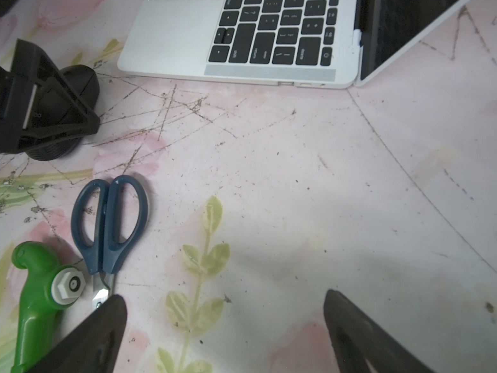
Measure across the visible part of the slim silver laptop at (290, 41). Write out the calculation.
Real size ≈ 24.1 cm
Edge pixels: (126, 41), (417, 41)
Size in the image = 417 - 126 = 291 px
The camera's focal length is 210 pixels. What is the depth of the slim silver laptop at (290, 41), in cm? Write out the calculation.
Distance = focal length * real size / size in the image = 210 * 24.1 / 291 = 17.4 cm
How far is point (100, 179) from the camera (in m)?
0.180
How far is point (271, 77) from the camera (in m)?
0.174
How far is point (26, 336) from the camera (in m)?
0.144
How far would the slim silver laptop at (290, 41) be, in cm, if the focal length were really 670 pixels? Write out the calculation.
Distance = focal length * real size / size in the image = 670 * 24.1 / 291 = 55.5 cm
